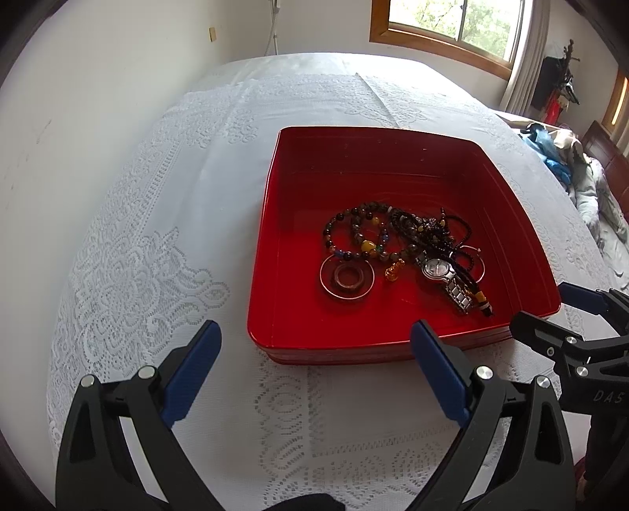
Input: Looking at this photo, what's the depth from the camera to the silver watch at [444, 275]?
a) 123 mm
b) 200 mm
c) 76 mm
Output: b
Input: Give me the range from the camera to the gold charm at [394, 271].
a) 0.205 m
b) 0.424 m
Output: a
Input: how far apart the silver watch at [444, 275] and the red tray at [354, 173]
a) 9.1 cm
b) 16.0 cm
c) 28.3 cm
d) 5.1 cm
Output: b
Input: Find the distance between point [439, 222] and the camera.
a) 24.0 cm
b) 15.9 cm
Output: a
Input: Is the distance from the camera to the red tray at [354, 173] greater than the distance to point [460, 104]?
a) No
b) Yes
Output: a
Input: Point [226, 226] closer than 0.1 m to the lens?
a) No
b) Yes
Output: a
